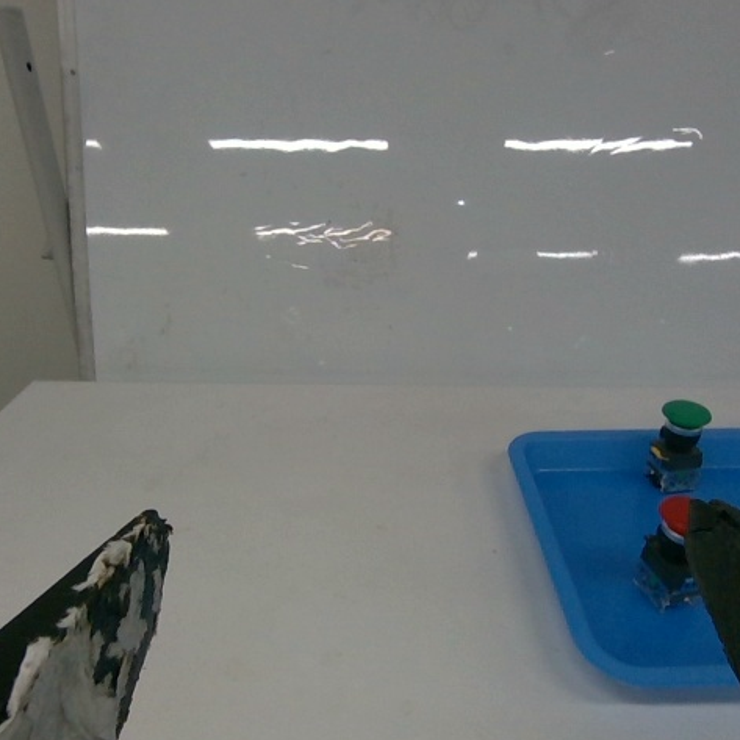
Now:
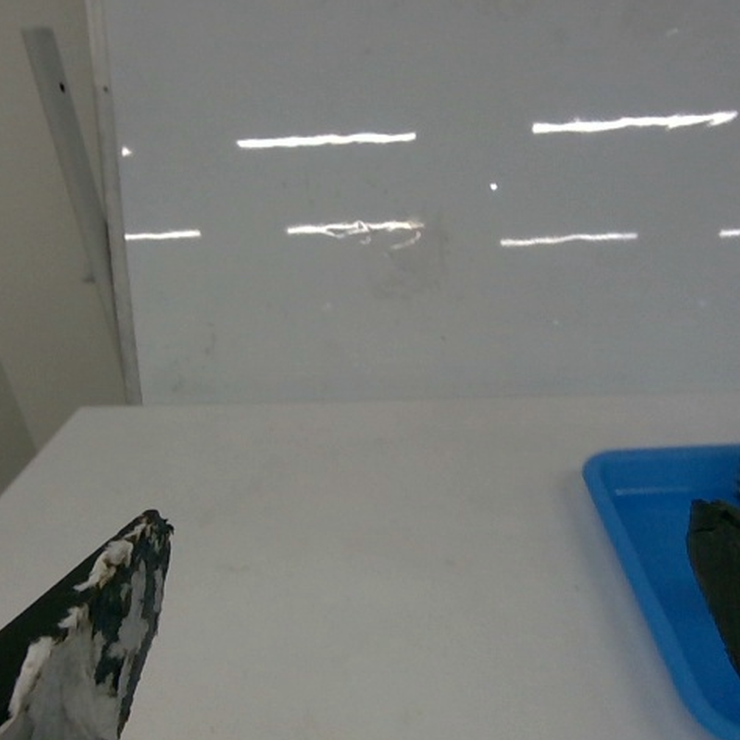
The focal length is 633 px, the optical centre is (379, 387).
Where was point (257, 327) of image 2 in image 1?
[212, 311]
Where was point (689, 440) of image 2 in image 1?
[611, 430]
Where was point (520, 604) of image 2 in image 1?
[443, 565]
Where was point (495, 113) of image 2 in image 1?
[446, 120]
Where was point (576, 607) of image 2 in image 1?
[494, 569]
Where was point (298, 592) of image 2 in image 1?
[236, 551]
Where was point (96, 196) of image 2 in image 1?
[60, 175]
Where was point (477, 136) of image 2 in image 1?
[429, 141]
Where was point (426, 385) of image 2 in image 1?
[373, 374]
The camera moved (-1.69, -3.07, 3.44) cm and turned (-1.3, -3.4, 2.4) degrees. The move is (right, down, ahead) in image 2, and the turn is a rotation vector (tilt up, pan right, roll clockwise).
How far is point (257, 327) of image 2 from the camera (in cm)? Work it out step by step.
Same point in image 1: (212, 311)
Lens distortion: small
Corrected for the turn = (212, 311) rotated by (1.3, 3.4, -2.4) degrees = (248, 304)
Parallax in y = 304 − 327 = -23 px
Pixels from centre = 304 − 387 = -83 px
Depth = (focal length × move down − pixels from centre × move ahead) / parallax = (633 × (-3.07) − (-83) × 3.44) / (-23) = (-1943.31 − (-285.52)) / (-23) = -1657.79 / (-23) = 72.1 cm
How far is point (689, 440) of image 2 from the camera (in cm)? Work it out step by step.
Same point in image 1: (611, 430)
Lens distortion: small
Corrected for the turn = (611, 430) rotated by (1.3, 3.4, -2.4) degrees = (656, 406)
Parallax in y = 406 − 440 = -34 px
Pixels from centre = 406 − 387 = 19 px
Depth = (focal length × move down − pixels from centre × move ahead) / parallax = (633 × (-3.07) − 19 × 3.44) / (-34) = (-1943.31 − 65.36) / (-34) = -2008.67 / (-34) = 59.1 cm
